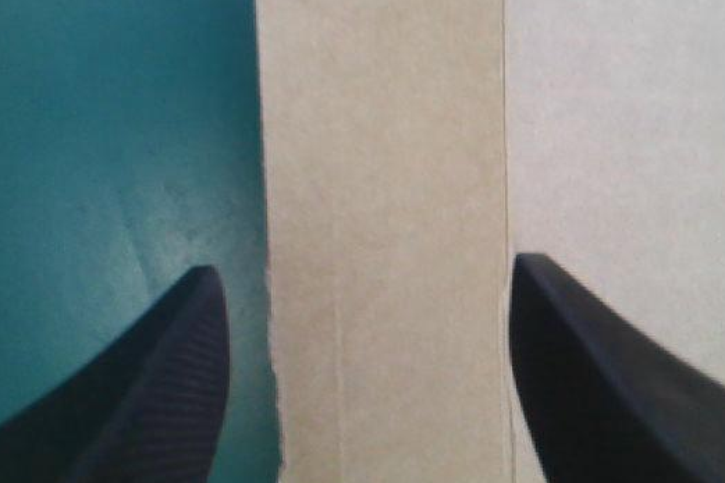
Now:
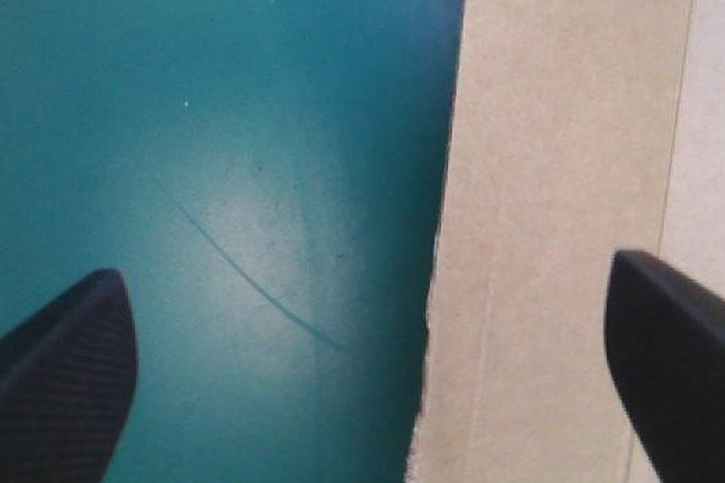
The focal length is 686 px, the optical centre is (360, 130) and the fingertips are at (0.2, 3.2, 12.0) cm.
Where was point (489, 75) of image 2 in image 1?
[297, 82]
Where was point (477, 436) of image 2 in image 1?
[349, 471]
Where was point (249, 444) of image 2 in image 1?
out of view
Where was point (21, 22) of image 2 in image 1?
out of view
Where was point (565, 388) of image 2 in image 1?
[434, 398]
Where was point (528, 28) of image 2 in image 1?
[333, 23]
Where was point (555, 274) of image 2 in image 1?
[405, 283]
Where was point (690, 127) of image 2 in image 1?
[519, 106]
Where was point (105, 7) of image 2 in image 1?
out of view
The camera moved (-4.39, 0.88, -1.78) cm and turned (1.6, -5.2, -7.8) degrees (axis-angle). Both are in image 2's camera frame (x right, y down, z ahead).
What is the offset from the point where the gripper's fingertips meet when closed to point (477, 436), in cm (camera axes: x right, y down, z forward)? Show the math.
In image 1: (349, 471)
Lens distortion: small
Without the rotation = (349, 471) rotated by (-1.6, 5.2, 7.8) degrees = (363, 495)
Parallax in x = 363 − 477 = -114 px
Pixels from centre = 363 − 360 = 3 px
Depth = (focal length × move right − pixels from centre × move ahead) ÷ parallax = (686 × (-4.39) − 3 × (-1.78)) ÷ (-114) = (-3011.54 − (-5.34)) ÷ (-114) = -3006.2 ÷ (-114) = 26.4 cm
Right of the camera ≈ 4.4 cm
Down from the camera ≈ 11.6 cm
Offset = (right, down, depth) − fingertips = (4.4, 11.6, 26.4) − (0.2, 3.2, 12.0) = (4.2, 8.4, 14.4) cm
Would the fingertips close on that exact spot? no
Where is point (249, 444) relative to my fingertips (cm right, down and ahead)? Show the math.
In image 1: out of view, so can't triangulate
Depth ≈ 29.9 cm
Right of the camera = (x − centre x) × depth ÷ focal length = (249 − 360) × 29.9 ÷ 686 = -4.8 cm
Down from the camera = (y − centre y) × depth ÷ focal length = (444 − 130) × 29.9 ÷ 686 = 13.7 cm
Offset = (right, down, depth) − fingertips = (-4.8, 13.7, 29.9) − (0.2, 3.2, 12.0) = (-5.0, 10.5, 17.9) cm
Would the fingertips close on that exact spot? no
